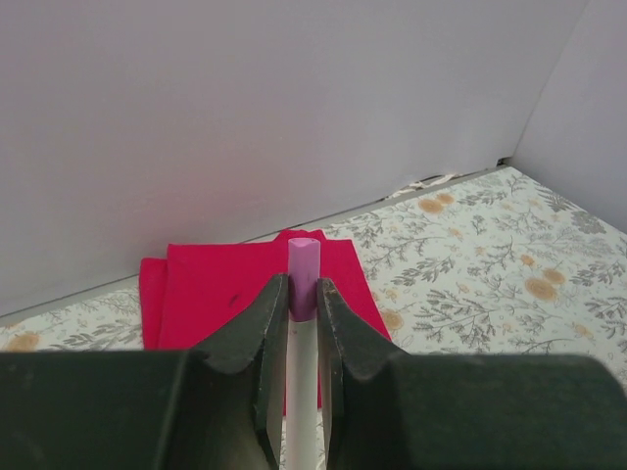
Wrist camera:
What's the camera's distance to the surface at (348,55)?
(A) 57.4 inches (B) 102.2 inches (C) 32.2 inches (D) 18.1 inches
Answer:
(D) 18.1 inches
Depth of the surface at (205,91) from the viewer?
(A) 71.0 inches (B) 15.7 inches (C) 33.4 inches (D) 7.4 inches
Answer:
(B) 15.7 inches
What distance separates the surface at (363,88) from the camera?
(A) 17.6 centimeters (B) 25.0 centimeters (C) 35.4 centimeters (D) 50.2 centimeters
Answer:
(D) 50.2 centimeters
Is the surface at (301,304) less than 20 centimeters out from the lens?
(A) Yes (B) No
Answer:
(A) Yes
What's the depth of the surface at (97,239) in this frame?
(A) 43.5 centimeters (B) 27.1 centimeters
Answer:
(A) 43.5 centimeters
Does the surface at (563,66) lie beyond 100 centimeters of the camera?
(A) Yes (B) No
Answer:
(B) No
